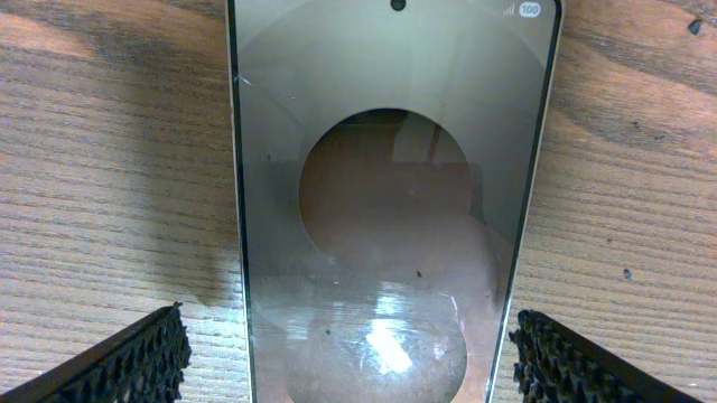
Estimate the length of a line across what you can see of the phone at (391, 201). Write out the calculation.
Actual span ≈ 7.6 cm
Edge pixels: (238, 201), (528, 201)
Span in pixels = 528 - 238 = 290 px
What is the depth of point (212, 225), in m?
0.104
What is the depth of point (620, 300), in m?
0.121
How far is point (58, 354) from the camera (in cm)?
11.3
